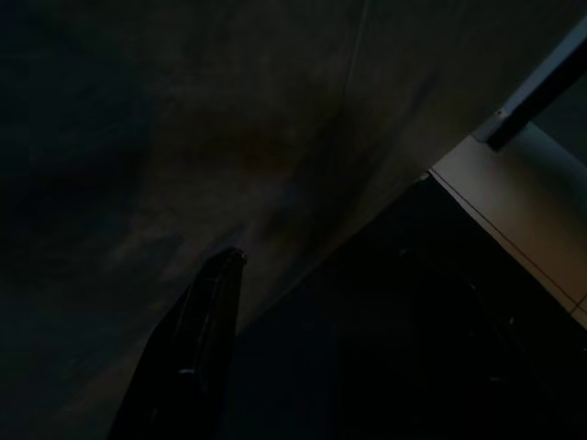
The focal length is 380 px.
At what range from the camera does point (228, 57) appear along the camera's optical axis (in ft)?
0.336

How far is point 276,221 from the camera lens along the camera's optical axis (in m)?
0.265

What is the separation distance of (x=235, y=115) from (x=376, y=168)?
0.879ft

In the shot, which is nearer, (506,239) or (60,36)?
(60,36)

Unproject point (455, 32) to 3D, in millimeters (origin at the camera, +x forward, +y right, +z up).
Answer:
(218, 94, 110)

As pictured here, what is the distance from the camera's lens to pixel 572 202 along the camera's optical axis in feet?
2.830

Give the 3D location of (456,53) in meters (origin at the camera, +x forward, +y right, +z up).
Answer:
(0.252, 0.109, 0.113)

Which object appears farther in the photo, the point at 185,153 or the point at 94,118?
the point at 185,153

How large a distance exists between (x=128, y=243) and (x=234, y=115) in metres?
0.064

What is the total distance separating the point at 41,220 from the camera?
10.0 cm

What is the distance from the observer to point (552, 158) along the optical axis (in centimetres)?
89.9

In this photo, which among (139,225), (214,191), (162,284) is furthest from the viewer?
(162,284)

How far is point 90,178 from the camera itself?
100mm

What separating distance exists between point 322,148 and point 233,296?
12.7 cm

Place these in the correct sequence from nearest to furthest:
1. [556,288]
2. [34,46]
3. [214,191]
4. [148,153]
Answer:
[34,46], [148,153], [214,191], [556,288]

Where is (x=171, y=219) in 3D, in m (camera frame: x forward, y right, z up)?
(0.151, -0.050, 0.000)

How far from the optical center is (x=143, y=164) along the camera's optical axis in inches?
4.40

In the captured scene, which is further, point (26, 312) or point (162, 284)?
point (162, 284)

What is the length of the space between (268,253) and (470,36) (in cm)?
22.1

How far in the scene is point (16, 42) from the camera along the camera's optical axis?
6.2cm

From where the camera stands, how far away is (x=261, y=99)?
0.130 meters

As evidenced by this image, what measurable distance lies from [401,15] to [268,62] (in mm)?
73
